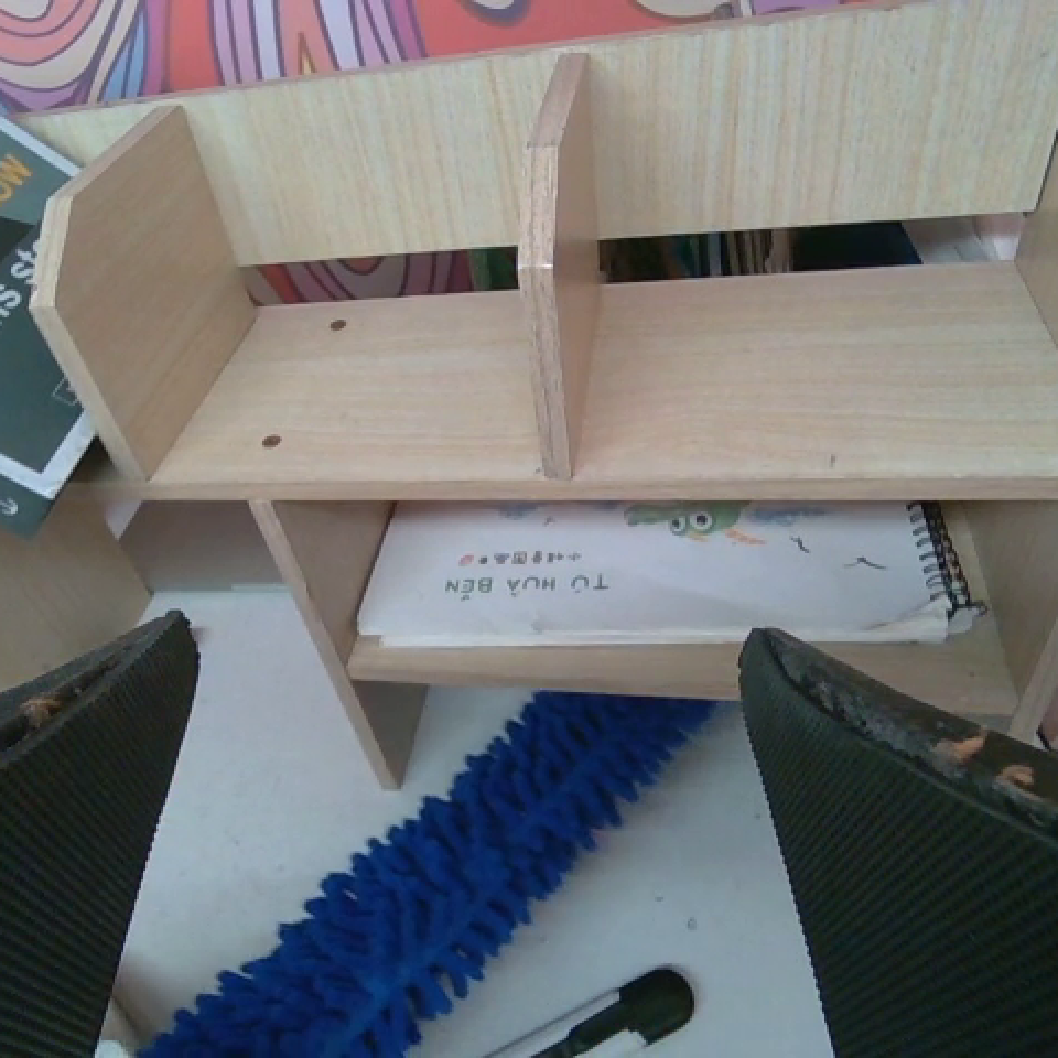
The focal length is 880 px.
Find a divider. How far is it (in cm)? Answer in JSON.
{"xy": [549, 265], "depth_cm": 27.2}
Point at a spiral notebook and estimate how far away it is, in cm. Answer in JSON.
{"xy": [655, 578], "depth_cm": 43.3}
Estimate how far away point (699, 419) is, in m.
0.341
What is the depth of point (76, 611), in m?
0.616
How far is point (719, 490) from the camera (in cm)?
32.1
